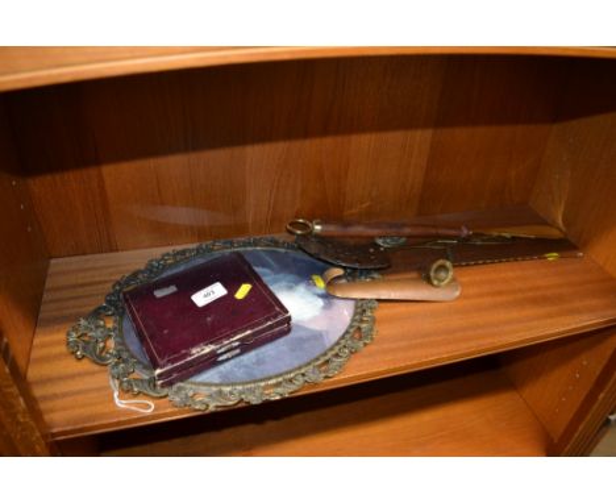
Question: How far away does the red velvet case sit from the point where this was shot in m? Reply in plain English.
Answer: Around 0.833 m.

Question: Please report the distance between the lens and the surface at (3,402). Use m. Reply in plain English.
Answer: About 0.721 m.

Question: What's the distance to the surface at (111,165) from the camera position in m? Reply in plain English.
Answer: The depth is 0.890 m.

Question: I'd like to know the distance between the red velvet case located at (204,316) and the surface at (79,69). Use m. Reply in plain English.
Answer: roughly 0.332 m

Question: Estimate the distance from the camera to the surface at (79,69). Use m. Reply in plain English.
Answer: Estimated at 0.609 m.

